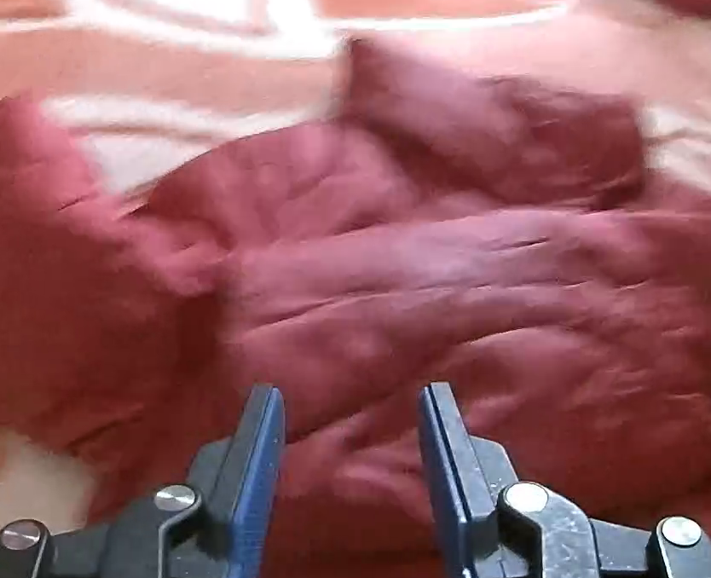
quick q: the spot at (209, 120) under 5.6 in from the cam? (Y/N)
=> N.
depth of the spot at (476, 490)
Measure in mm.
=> 82 mm.
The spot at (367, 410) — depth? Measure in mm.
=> 184 mm.
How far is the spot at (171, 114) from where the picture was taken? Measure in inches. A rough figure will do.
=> 13 in.
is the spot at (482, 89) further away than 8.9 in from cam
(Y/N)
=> Y.
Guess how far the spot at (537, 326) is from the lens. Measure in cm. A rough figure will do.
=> 21 cm.
